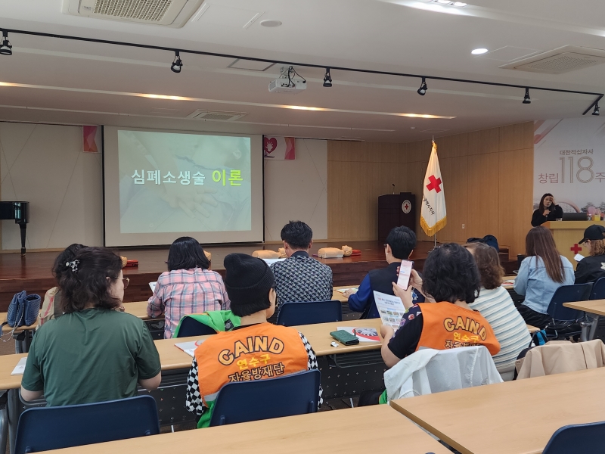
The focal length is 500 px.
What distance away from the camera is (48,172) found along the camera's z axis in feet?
33.7

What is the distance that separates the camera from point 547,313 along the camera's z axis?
4.16 m

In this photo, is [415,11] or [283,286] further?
[415,11]

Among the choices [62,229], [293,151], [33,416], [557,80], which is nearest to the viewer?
[33,416]

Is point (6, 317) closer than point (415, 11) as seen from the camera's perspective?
Yes

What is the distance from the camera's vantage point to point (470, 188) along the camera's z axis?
11.3m

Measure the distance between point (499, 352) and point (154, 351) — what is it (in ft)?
5.08

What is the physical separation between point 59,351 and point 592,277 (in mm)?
4506

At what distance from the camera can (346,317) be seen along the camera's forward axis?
15.6ft

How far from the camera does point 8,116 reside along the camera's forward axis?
9.27 metres

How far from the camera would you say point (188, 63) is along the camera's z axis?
19.2 feet

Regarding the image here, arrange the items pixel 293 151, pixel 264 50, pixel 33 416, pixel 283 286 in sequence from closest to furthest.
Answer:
pixel 33 416 < pixel 283 286 < pixel 264 50 < pixel 293 151

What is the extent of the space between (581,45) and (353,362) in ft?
13.7

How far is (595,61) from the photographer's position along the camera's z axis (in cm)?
559

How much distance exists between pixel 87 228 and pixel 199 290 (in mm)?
8372

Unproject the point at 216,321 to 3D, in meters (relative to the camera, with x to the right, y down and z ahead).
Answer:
(-0.47, 0.51, 2.76)

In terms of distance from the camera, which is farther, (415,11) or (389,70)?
(389,70)

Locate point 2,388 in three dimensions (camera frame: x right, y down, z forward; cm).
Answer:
(-122, 66, 206)

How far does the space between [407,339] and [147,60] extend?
15.7 ft

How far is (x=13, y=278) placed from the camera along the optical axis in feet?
21.8

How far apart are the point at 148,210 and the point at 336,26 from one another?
288 inches

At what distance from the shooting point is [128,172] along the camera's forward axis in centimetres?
1052

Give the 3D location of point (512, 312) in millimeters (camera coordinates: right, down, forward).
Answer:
(1048, 425, 2520)
